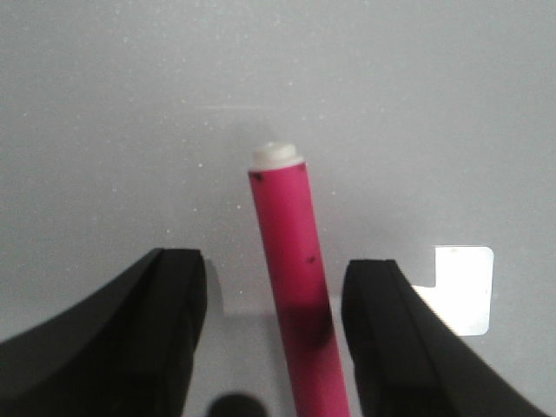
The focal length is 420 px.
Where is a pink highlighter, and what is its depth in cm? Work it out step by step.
Pixel: (279, 177)
Edges: (272, 286), (324, 277)
Apparent span = sqrt((324 - 272)^2 + (286 - 277)^2) = 53 px
Actual span: about 1.4 cm
Distance from the camera = focal length * actual span / apparent span = 420 * 1.4 / 53 = 11.1 cm
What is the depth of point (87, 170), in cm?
12.2
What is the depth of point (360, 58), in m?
0.12
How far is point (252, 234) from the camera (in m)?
0.12
